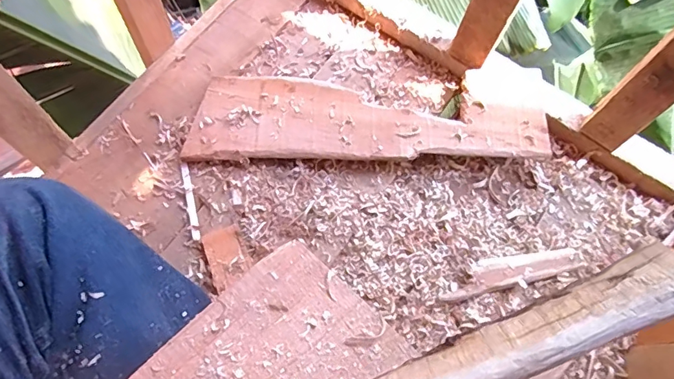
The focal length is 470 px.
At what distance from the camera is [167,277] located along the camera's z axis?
15.84 inches

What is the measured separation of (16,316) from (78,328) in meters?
0.039

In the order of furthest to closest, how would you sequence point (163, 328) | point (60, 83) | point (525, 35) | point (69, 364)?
point (525, 35) → point (60, 83) → point (163, 328) → point (69, 364)

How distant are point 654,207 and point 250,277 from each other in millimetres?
535

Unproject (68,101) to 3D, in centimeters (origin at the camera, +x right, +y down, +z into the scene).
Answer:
(-60.6, -19.8, 106.4)

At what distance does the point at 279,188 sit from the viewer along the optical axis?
2.006ft

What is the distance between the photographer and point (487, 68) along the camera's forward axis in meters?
0.639

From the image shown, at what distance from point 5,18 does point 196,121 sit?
35.3 centimetres

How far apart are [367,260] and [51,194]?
0.349 metres

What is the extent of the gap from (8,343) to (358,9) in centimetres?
58.6

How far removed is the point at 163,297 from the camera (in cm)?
39.0

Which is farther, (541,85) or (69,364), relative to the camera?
(541,85)

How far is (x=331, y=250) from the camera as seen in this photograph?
58.1 cm

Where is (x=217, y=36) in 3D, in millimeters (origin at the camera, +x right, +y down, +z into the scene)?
(-176, -225, 694)

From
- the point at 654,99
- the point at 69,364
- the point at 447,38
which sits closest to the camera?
the point at 69,364

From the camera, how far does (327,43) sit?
0.701 m

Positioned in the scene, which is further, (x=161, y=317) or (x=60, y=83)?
(x=60, y=83)

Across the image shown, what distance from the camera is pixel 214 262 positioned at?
1.839 ft

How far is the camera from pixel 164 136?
62.7 centimetres

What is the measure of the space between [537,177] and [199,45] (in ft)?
1.668

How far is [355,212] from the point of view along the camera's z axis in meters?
0.596

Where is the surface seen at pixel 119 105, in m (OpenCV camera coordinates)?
(-0.294, -0.113, 0.639)

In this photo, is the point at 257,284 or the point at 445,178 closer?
the point at 257,284
